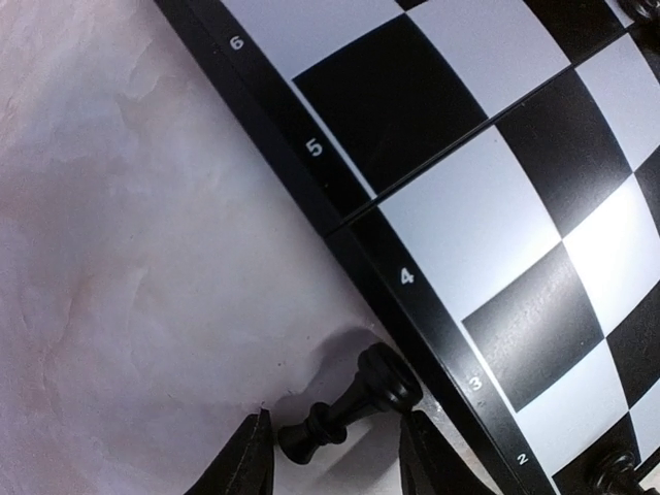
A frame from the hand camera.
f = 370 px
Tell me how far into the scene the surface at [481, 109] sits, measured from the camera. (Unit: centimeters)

~7.3 centimeters

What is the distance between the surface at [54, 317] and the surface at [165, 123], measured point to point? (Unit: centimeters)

~7.4 centimeters

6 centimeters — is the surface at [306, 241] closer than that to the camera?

no

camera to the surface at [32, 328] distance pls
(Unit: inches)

~3.8 inches

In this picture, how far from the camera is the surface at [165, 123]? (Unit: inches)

~3.6 inches

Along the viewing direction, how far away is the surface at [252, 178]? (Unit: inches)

~3.6 inches

